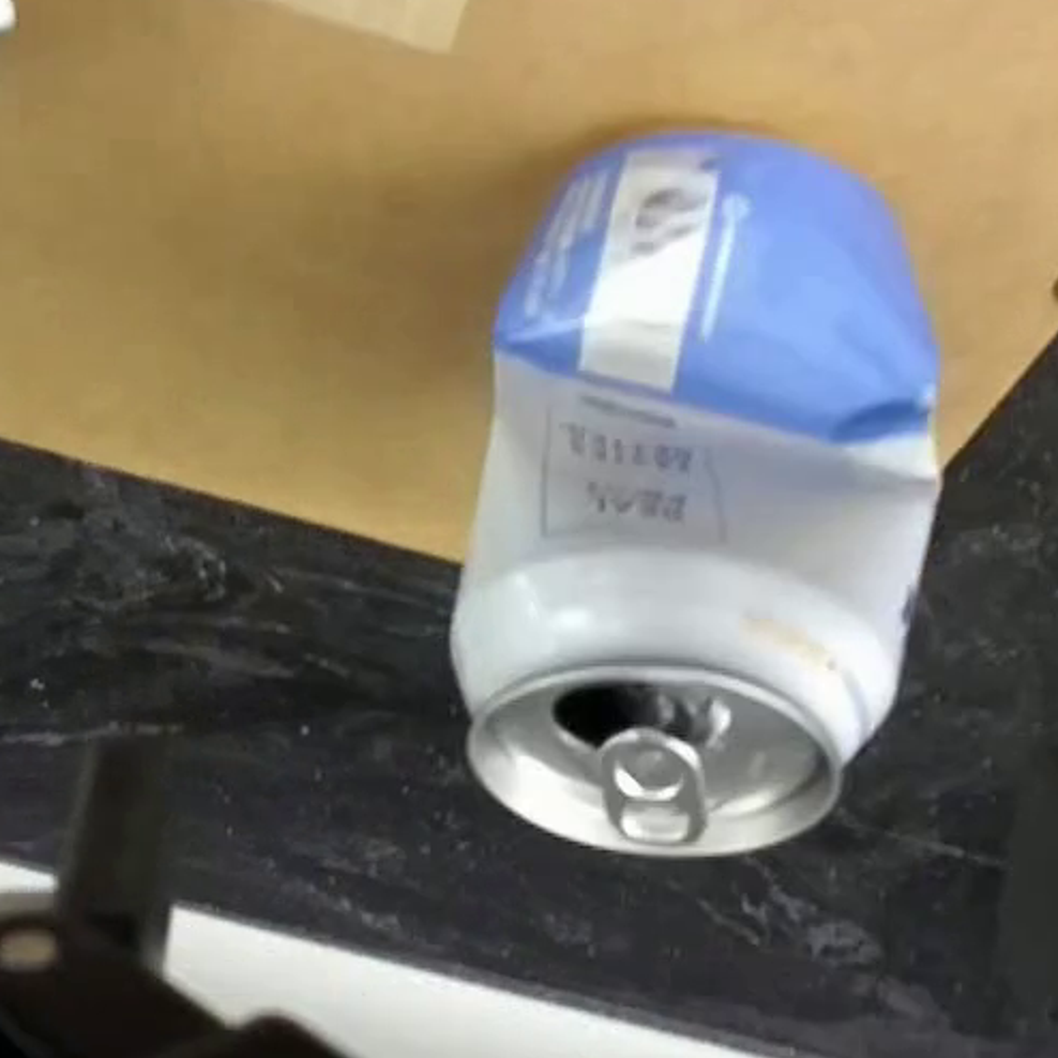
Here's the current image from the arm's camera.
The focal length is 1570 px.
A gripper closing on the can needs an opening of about 6.9 centimeters.
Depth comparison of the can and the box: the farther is the box.
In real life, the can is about 12.1 centimeters long.
